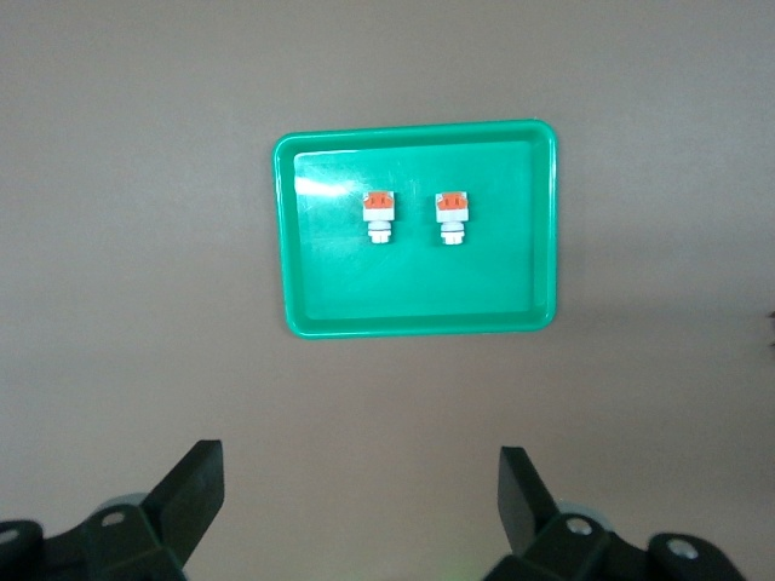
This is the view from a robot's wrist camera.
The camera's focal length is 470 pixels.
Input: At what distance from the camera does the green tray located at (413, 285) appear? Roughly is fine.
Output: The green tray located at (413, 285) sits 60 centimeters from the camera.
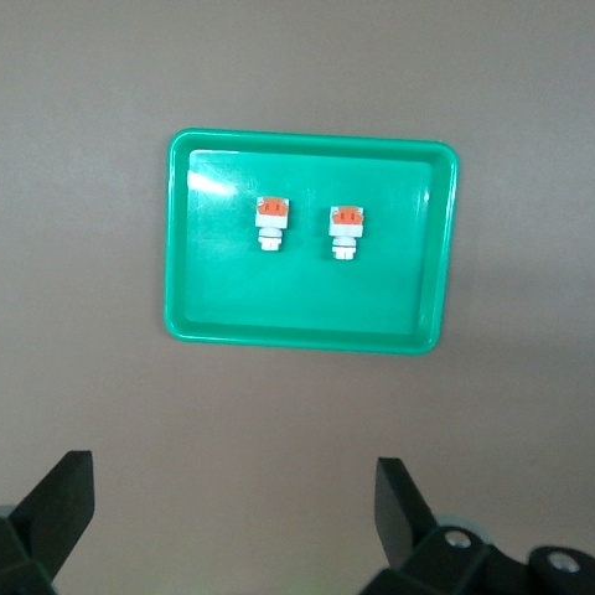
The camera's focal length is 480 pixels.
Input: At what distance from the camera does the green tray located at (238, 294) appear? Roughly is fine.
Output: The green tray located at (238, 294) sits 61 centimeters from the camera.
